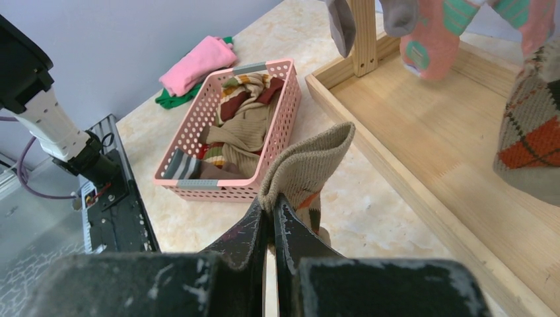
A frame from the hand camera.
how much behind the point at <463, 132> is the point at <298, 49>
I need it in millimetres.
~313 millimetres.

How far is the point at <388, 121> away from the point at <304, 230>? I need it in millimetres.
~433 millimetres.

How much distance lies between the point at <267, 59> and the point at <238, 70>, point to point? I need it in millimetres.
~175 millimetres.

